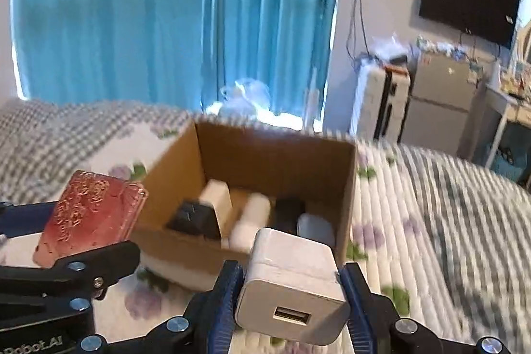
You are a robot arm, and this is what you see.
would the white USB charger block be more than 2 centimeters across
Answer yes or no.
=> yes
closer to camera: the box or the white USB charger block?
=> the white USB charger block
Please tell me the depth of the grey checked blanket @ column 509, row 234 as seen from the camera. (in centimeters)
=> 35.9 centimeters
